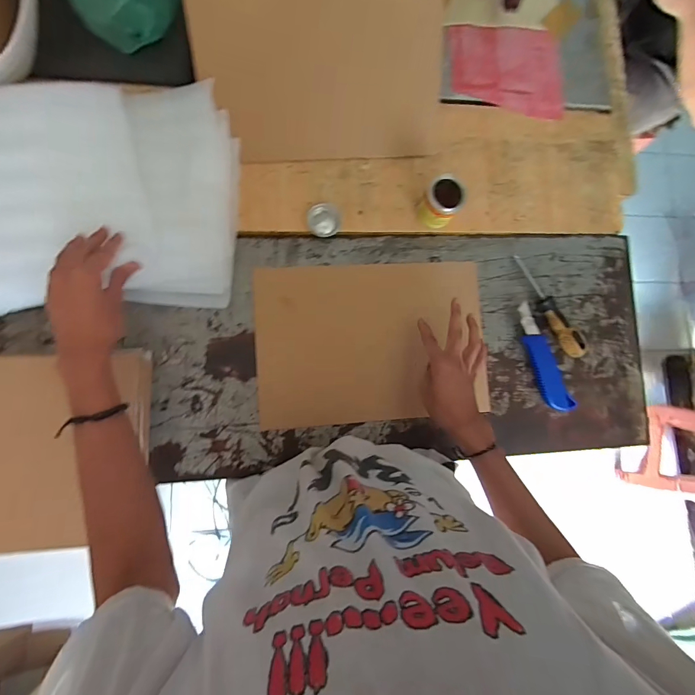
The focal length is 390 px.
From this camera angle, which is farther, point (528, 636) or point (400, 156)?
point (400, 156)

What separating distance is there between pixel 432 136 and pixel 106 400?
22.37 inches

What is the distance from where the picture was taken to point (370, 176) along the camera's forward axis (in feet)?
1.933

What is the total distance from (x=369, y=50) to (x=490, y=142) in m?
0.229

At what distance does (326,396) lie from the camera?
1.979 feet

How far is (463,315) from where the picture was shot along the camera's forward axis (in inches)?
21.13

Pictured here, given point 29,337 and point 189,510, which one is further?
point 189,510

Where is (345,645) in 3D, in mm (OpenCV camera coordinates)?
(-1, 160, 207)

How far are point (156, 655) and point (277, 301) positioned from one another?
0.436 metres

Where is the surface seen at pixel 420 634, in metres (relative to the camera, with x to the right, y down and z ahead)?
(0.039, 0.153, 0.206)

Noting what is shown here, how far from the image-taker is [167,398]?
53.0cm

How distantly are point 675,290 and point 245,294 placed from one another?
192.9 centimetres

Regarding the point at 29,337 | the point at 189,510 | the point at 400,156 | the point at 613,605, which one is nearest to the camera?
the point at 613,605

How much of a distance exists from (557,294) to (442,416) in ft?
0.972

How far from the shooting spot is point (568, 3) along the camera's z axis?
0.670 metres

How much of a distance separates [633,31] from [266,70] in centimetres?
87.4

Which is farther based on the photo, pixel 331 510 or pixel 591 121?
pixel 591 121

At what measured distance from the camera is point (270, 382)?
599mm

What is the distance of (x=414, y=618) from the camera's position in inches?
8.42

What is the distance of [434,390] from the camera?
1.661 feet

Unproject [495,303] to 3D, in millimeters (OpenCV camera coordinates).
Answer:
(236, -69, 613)

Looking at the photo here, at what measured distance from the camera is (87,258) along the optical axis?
16.86 inches

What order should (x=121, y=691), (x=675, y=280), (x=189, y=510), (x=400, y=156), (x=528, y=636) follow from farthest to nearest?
(x=675, y=280), (x=189, y=510), (x=400, y=156), (x=121, y=691), (x=528, y=636)
